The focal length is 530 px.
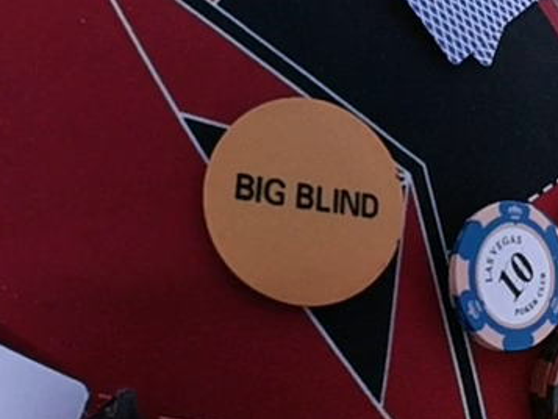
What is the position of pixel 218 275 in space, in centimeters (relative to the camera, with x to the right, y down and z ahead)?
(-1.3, 1.5, 11.5)

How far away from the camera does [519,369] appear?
13.4cm

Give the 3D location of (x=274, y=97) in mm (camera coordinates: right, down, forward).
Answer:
(-1, -27, 126)

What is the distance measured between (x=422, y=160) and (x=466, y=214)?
19 millimetres

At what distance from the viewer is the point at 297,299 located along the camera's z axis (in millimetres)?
116

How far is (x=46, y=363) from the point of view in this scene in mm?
101

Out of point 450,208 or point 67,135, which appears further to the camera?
point 450,208

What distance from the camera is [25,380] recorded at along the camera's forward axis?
97 mm

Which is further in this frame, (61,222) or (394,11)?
(394,11)

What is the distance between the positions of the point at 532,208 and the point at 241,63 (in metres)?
0.086

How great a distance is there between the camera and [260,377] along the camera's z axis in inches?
4.48

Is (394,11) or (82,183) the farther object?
(394,11)

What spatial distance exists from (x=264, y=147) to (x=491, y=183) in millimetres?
67

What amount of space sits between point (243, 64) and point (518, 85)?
88mm

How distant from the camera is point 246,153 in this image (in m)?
0.118

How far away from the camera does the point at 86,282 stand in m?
0.106

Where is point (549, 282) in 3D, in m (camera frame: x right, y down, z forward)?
(0.072, 0.021, 0.130)

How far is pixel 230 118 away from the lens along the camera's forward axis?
12.2cm

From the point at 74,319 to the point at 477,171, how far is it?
0.110m

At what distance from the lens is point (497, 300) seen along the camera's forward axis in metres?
0.124
